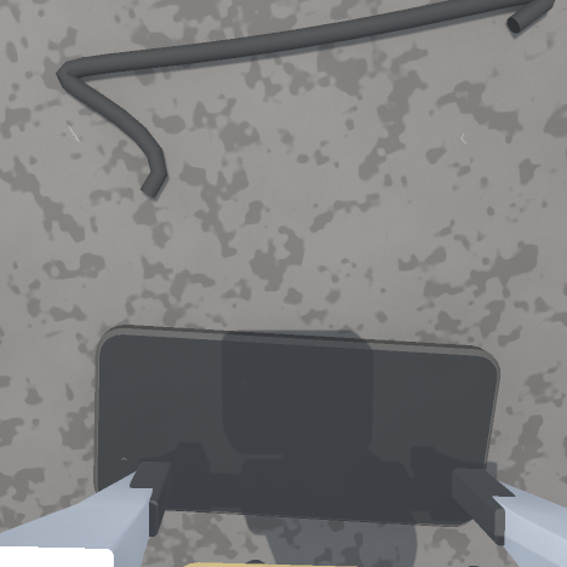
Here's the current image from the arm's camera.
> Which one is the hand closer to, the phone or the point at [287, 276]?
the phone
> in gripper frame, up/down to the point at [211, 122]? Use centimeters.
11.2 centimetres up
> so is the point at [211, 122] left of the tool tip or what
Answer yes or no.
yes
> Robot, how far forward along the gripper's pointing direction is the point at [211, 122] from your fingertips? Use centimeters.
~4.3 centimetres
